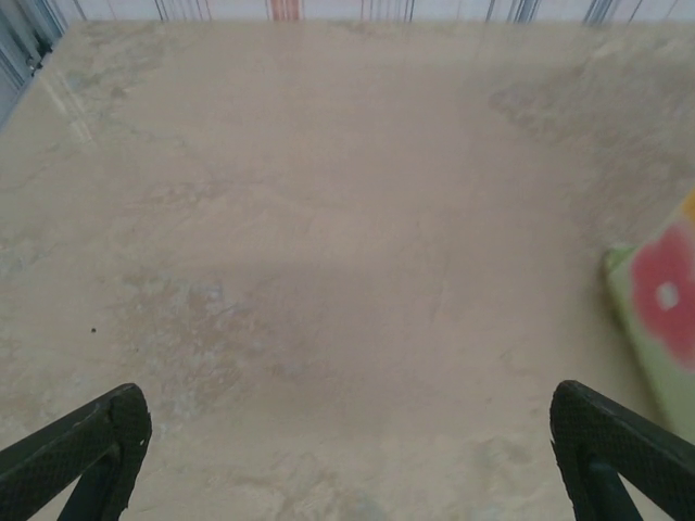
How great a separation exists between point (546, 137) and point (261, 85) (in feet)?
0.89

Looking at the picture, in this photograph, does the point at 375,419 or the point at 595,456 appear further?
the point at 375,419

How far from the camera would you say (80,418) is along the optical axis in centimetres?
7.7

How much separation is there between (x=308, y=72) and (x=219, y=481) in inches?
14.44

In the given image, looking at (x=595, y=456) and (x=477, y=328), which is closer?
(x=595, y=456)

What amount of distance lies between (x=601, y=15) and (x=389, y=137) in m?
0.32

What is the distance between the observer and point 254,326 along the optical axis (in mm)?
278

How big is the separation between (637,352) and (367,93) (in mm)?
306

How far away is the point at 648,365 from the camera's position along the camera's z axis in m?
0.24

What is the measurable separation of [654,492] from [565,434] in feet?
0.08

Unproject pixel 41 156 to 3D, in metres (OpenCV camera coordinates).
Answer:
(-0.260, -0.087, 0.361)

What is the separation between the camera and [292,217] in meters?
0.33

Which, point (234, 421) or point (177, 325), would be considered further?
point (177, 325)

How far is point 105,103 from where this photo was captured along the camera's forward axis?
399mm

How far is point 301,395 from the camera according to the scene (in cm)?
25.4

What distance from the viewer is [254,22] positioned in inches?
18.72

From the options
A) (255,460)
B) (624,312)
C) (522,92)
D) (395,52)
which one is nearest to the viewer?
(255,460)

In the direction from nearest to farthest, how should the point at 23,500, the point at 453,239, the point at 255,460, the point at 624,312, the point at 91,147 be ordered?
the point at 23,500 < the point at 255,460 < the point at 624,312 < the point at 453,239 < the point at 91,147

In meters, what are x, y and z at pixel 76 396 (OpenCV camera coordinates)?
(-0.161, 0.084, 0.253)

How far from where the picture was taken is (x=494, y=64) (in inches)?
17.02

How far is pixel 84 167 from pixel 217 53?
0.608ft

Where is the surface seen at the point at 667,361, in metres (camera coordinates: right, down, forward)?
(0.170, 0.055, 0.219)

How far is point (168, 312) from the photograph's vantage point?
0.28m
